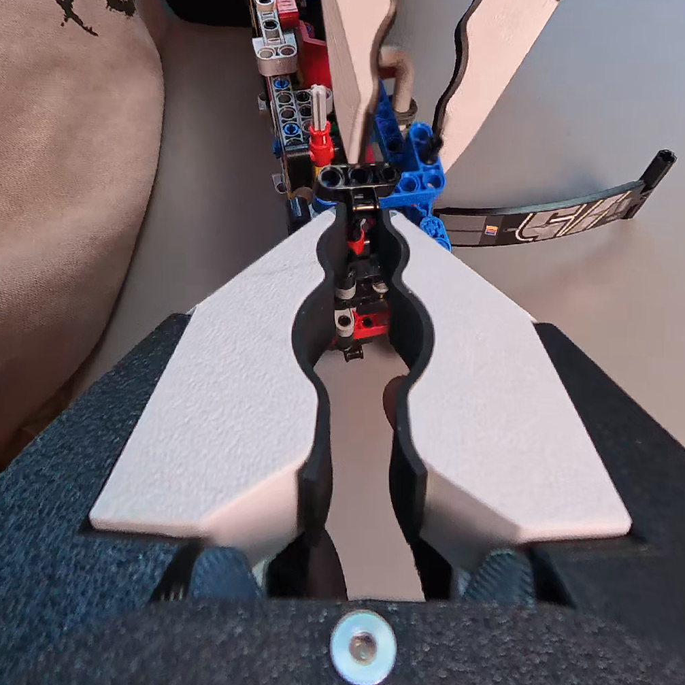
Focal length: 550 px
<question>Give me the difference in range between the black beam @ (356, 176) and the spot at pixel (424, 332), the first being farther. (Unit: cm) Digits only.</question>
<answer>5.2</answer>
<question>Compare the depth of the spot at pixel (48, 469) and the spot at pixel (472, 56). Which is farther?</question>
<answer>spot at pixel (472, 56)</answer>
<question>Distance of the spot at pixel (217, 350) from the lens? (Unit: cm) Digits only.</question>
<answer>9.0</answer>
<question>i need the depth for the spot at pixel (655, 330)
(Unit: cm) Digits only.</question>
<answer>21.7</answer>
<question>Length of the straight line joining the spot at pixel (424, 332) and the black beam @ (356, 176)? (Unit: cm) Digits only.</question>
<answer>6.9</answer>
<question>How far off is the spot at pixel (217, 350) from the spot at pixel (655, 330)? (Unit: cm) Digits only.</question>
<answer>19.4</answer>
